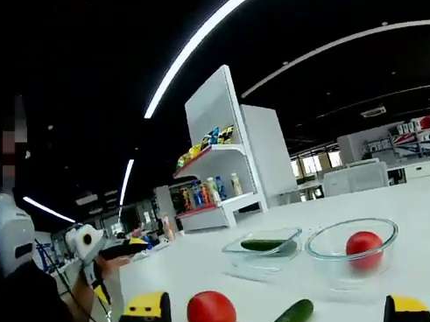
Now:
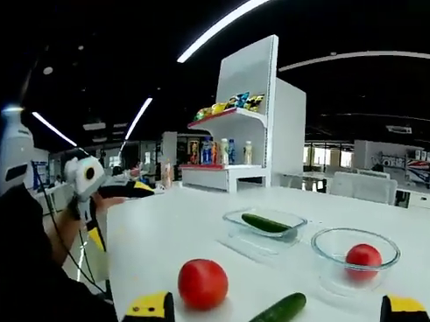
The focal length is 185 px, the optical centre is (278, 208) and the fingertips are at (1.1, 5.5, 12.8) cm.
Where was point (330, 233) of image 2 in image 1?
[323, 233]
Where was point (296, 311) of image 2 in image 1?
[305, 317]
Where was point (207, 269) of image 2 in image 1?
[212, 300]
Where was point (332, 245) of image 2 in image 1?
[327, 244]
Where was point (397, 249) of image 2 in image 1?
[393, 224]
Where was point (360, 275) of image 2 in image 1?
[364, 263]
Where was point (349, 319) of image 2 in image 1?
[362, 311]
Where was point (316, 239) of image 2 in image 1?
[310, 243]
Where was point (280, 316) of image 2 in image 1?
out of view
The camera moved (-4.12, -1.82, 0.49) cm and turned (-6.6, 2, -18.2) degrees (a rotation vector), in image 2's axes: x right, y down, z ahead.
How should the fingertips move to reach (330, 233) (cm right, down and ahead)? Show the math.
Same point in image 1: (323, 233)
Lens distortion: small
Corrected for the turn = (323, 233) rotated by (6.6, -2, 18.2) degrees = (309, 223)
Parallax in x = 309 − 330 = -21 px
Pixels from centre = 309 − 278 = 31 px
Depth = (focal length × move right − pixels from centre × move ahead) ÷ parallax = (185 × (-4.12) − 31 × 0.49) ÷ (-21) = (-762.2 − 15.19) ÷ (-21) = -777.39 ÷ (-21) = 37.0 cm
Right of the camera ≈ 10.7 cm
Down from the camera ≈ 5.0 cm
From the fingertips = (right, down, depth) − fingertips = (10.7, 5.0, 37.0) − (1.1, 5.5, 12.8) = (9.6, -0.5, 24.2) cm
Between the fingers? no
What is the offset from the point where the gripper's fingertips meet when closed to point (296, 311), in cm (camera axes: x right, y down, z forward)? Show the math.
Same point in image 1: (305, 317)
Lens distortion: too large to triangulate
Depth ≈ 21.2 cm
Right of the camera ≈ 2.3 cm
Down from the camera ≈ 13.2 cm
From the fingertips = (right, down, depth) − fingertips = (2.3, 13.2, 21.2) − (1.1, 5.5, 12.8) = (1.2, 7.7, 8.4) cm
Between the fingers? no
